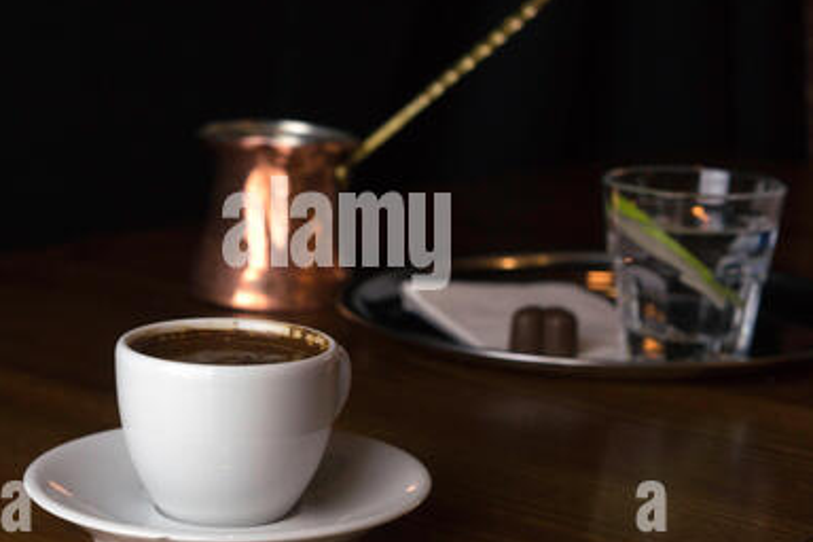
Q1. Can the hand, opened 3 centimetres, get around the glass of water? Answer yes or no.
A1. no

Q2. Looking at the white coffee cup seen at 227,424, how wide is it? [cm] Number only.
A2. 6.5

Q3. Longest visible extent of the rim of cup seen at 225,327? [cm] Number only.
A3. 6.9

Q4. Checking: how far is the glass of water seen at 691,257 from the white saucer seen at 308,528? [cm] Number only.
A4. 29.5

